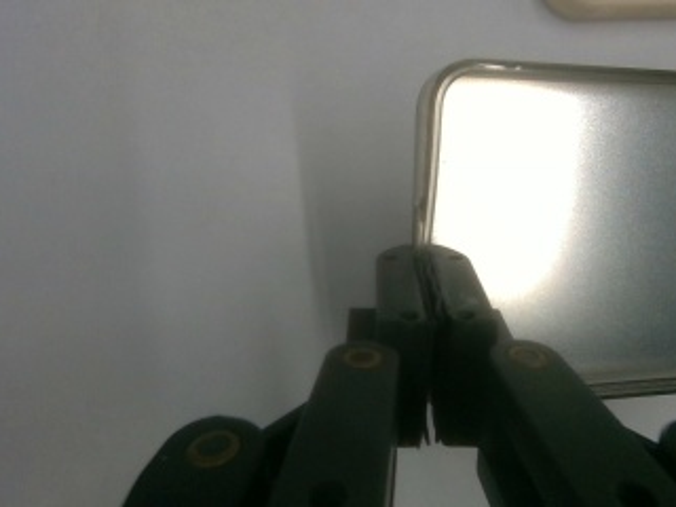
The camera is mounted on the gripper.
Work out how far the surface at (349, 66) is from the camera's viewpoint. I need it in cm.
15.1 cm
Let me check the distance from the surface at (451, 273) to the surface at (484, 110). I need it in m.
0.032 m
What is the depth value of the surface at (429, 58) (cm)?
15.8 cm
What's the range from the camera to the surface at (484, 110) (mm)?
86 mm
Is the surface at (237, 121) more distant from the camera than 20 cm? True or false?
false
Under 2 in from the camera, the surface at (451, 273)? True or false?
false
